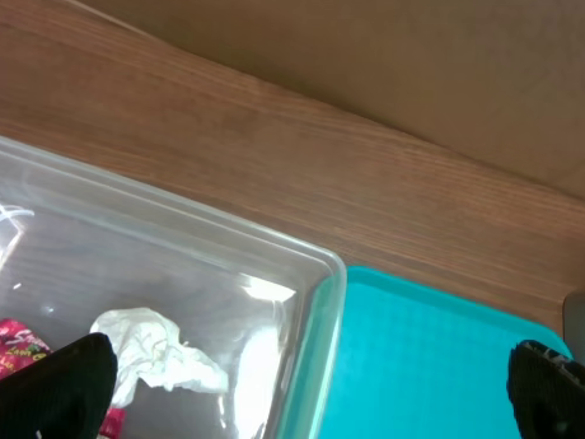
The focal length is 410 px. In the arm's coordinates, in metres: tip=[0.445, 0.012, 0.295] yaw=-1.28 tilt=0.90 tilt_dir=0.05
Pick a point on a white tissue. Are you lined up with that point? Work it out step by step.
White tissue: pixel (155, 360)
Going straight down, the gripper lands at: (216, 379)
Gap right in the image ≈ -0.048 m
Gap up in the image ≈ 0.012 m
Image right, in the arm's axes = (cos(yaw), sin(yaw)) = (cos(-1.28), sin(-1.28)) = (0.287, -0.958)
Image up, in the arm's axes = (-sin(yaw), cos(yaw)) = (0.958, 0.287)
Move = gap right * image right + gap up * image up = -0.048 * (0.287, -0.958) + 0.012 * (0.958, 0.287) = (-0.002, 0.049) m
Target = tip + move = (0.445, 0.012) + (-0.002, 0.049) = (0.443, 0.061) m
Length of the move = sqrt((-0.002)^2 + 0.049^2) = 0.049 m
Lined up (within 0.02 m)? 0.049 >= 0.02, so no
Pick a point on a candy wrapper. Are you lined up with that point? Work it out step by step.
Candy wrapper: pixel (12, 349)
Going straight down, the gripper lands at: (216, 379)
Gap right in the image ≈ -0.151 m
Gap up in the image ≈ 0.018 m
Image right, in the arm's axes = (cos(yaw), sin(yaw)) = (cos(-1.28), sin(-1.28)) = (0.287, -0.958)
Image up, in the arm's axes = (-sin(yaw), cos(yaw)) = (0.958, 0.287)
Move = gap right * image right + gap up * image up = -0.151 * (0.287, -0.958) + 0.018 * (0.958, 0.287) = (-0.026, 0.150) m
Target = tip + move = (0.445, 0.012) + (-0.026, 0.150) = (0.419, 0.162) m
Length of the move = sqrt((-0.026)^2 + 0.150^2) = 0.152 m
Lined up (within 0.02 m)? 0.152 >= 0.02, so no
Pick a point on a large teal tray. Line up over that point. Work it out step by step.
Large teal tray: pixel (427, 342)
Going straight down, the gripper lands at: (216, 379)
Gap right in the image ≈ 0.213 m
Gap up in the image ≈ 0.039 m
Image right, in the arm's axes = (cos(yaw), sin(yaw)) = (cos(-1.28), sin(-1.28)) = (0.287, -0.958)
Image up, in the arm's axes = (-sin(yaw), cos(yaw)) = (0.958, 0.287)
Move = gap right * image right + gap up * image up = 0.213 * (0.287, -0.958) + 0.039 * (0.958, 0.287) = (0.098, -0.193) m
Target = tip + move = (0.445, 0.012) + (0.098, -0.193) = (0.543, -0.181) m
Length of the move = sqrt(0.098^2 + (-0.193)^2) = 0.216 m
Already lined up (within 0.02 m)? 0.216 >= 0.02, so no
